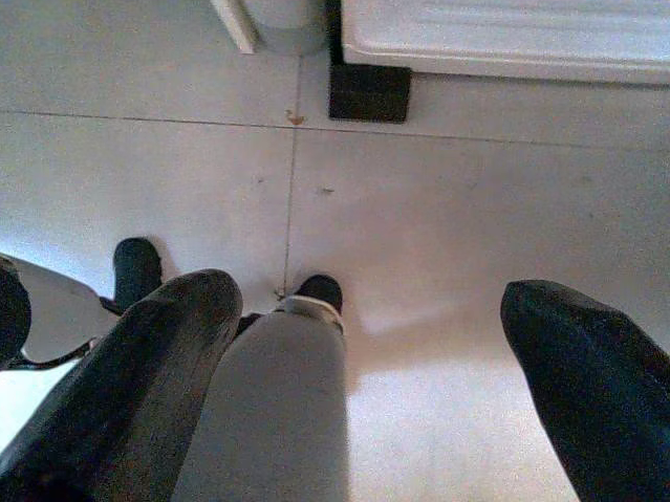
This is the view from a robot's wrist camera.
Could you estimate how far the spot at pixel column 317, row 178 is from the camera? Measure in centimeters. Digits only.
60.9
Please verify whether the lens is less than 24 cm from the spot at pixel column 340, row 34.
no
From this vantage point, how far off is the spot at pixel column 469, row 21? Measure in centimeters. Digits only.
50.0
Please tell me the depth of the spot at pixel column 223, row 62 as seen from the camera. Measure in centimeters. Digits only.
60.2
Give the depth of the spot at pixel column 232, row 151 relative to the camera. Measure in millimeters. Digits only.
611
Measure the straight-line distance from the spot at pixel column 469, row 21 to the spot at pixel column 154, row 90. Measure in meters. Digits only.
0.436
